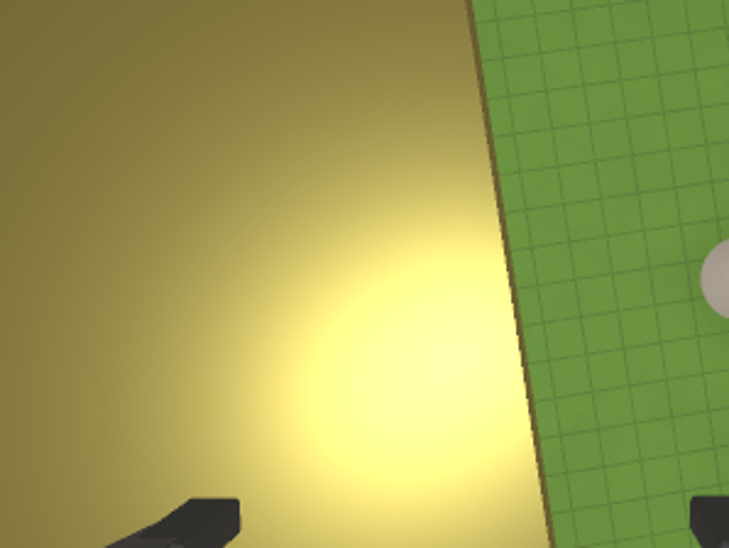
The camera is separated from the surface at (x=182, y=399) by 23cm.
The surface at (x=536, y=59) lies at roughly 82cm from the camera.
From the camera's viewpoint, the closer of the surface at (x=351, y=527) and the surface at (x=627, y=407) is the surface at (x=351, y=527).
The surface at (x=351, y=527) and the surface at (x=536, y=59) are 69cm apart.
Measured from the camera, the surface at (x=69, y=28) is 24cm away.
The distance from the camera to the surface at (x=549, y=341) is 82cm.
